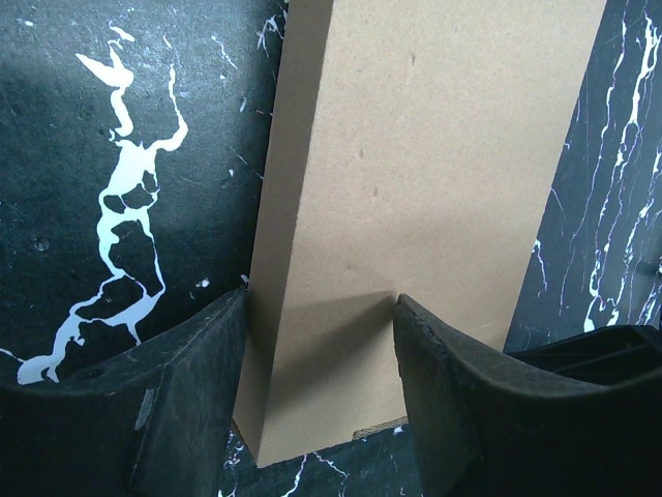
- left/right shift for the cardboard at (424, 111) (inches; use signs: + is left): -1.4
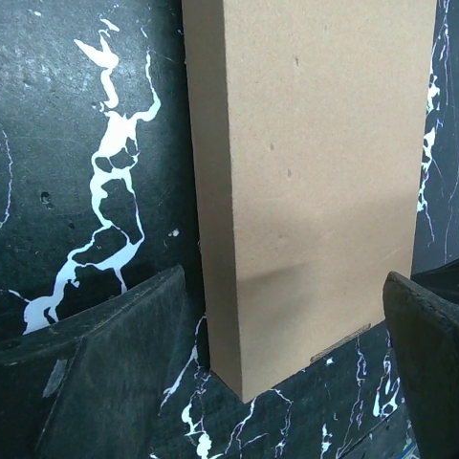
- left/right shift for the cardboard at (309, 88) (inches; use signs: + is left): -0.4
